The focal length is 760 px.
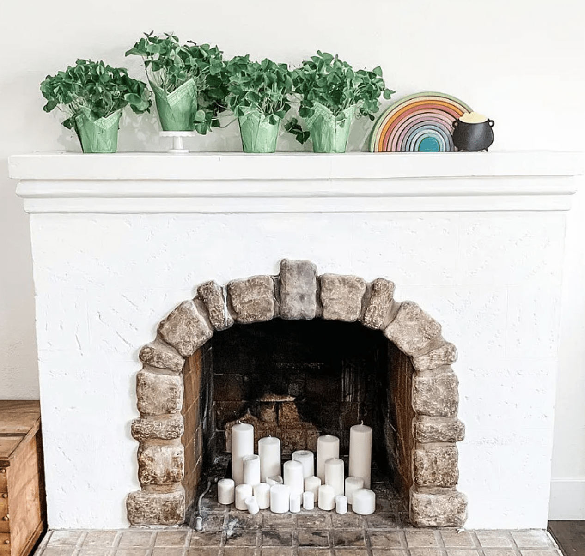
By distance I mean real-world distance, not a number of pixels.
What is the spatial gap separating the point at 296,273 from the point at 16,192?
89 centimetres

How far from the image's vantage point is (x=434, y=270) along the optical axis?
2391 millimetres

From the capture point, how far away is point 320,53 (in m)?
2.43

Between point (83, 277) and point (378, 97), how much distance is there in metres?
1.10

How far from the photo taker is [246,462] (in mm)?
2729

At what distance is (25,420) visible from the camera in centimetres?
250

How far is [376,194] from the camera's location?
2309mm

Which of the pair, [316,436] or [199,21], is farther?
[316,436]

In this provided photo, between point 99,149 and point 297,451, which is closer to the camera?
point 99,149

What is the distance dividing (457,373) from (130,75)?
4.82ft

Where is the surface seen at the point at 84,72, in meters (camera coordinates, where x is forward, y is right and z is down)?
(2.32, -0.63, -0.63)

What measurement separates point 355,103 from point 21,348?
1.47m

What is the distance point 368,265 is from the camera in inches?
94.0

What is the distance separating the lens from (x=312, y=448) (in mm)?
3023

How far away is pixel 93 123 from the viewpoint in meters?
2.33

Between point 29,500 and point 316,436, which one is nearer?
point 29,500

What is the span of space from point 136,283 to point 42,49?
0.88m

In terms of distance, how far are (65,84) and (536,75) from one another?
1.55 metres

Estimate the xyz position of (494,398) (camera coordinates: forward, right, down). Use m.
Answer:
(2.46, 0.65, 0.39)

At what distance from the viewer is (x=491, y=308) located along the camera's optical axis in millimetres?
2416

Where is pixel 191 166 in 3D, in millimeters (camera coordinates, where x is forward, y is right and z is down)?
(2258, -299, -332)
